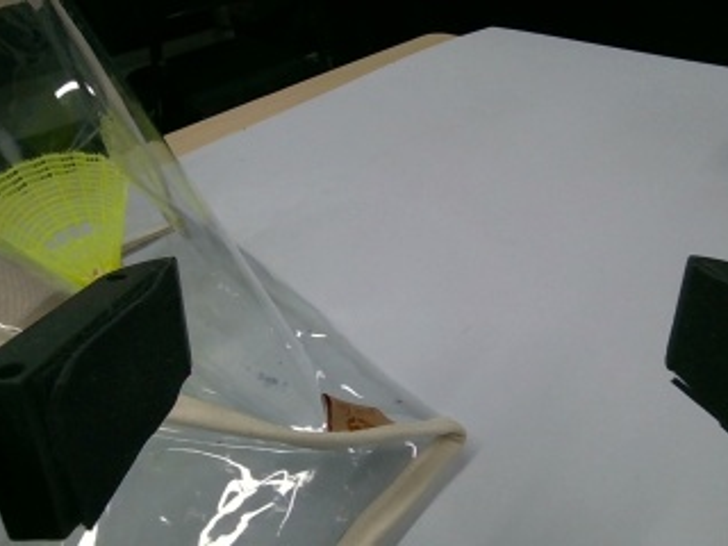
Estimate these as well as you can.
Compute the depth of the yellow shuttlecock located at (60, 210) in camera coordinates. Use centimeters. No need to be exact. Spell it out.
Twenty-three centimetres
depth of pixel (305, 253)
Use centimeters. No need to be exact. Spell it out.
Thirty-one centimetres
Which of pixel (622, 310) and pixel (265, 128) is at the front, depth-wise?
Pixel (622, 310)
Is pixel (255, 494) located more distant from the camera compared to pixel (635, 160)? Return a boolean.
False
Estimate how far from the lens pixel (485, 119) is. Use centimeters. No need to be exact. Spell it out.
Forty-four centimetres
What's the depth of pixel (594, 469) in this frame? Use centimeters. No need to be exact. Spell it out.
Nineteen centimetres
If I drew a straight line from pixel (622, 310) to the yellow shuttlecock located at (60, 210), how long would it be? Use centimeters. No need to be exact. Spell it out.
Twenty-eight centimetres
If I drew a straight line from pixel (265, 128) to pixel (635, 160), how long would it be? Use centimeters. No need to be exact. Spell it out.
Thirty-one centimetres
